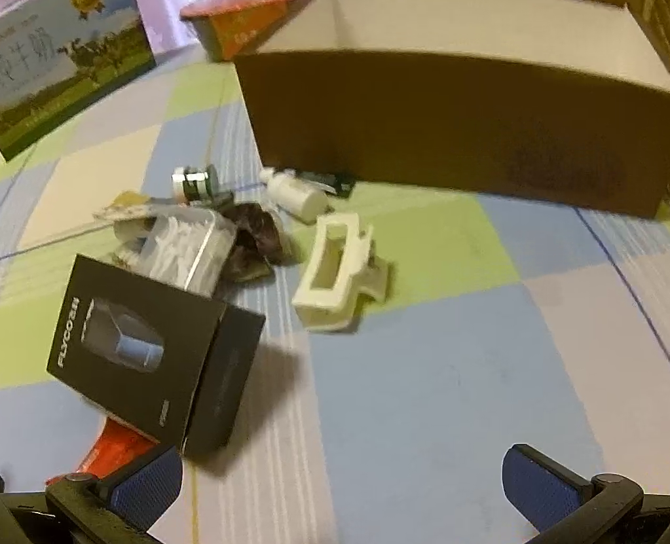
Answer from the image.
### I want to know how far point (x=270, y=44) is from the camera. No need to be exact. Answer in a sentence.
The camera is 39 cm from point (x=270, y=44).

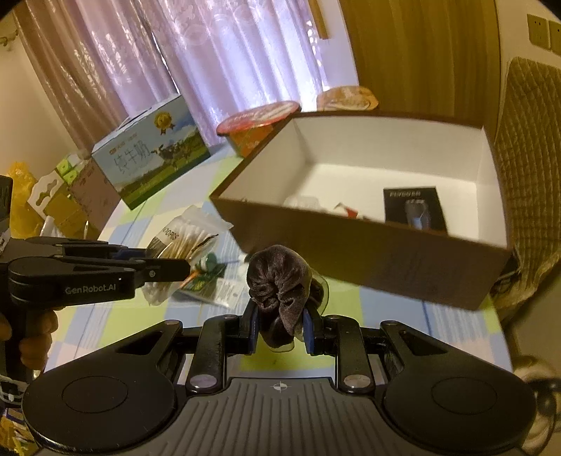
### I want to know how far point (x=248, y=258) is from the camera. No need to be exact. Answer in a sentence.
The camera is 39 cm from point (x=248, y=258).

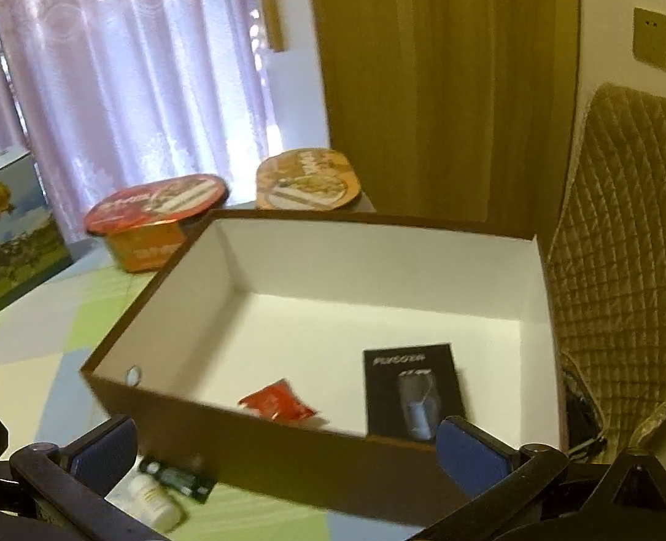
### I want to know how far point (x=81, y=469) is from the camera. No need to be exact. Answer in a sentence.
The camera is 8 cm from point (x=81, y=469).

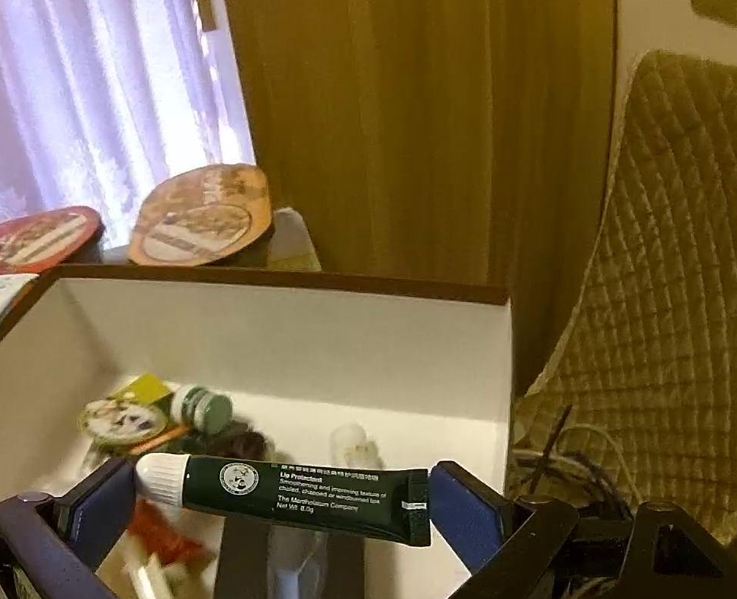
### I want to know how far point (x=283, y=107) is from the camera. No need to be exact. Answer in a sentence.
The camera is 61 cm from point (x=283, y=107).

